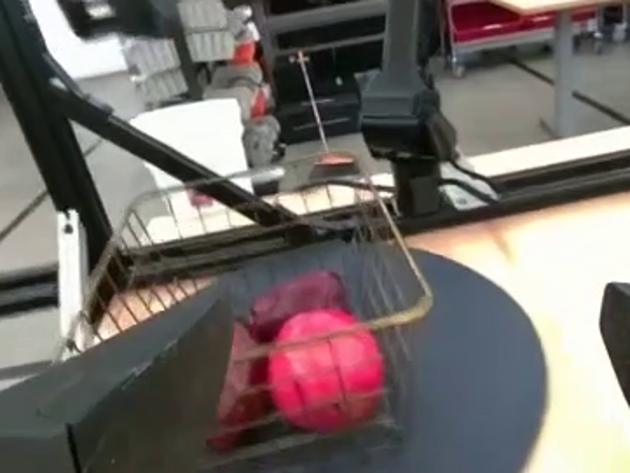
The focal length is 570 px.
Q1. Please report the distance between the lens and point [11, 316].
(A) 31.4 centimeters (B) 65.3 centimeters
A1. B

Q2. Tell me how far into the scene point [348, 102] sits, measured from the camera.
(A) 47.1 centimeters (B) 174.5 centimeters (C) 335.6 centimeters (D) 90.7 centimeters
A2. C

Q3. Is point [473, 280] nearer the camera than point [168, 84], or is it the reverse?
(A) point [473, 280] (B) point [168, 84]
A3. A

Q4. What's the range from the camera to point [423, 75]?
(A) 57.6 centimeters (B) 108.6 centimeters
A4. A

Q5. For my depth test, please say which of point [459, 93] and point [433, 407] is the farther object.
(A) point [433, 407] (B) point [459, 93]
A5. B

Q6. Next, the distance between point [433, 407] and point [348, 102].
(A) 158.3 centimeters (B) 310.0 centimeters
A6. B

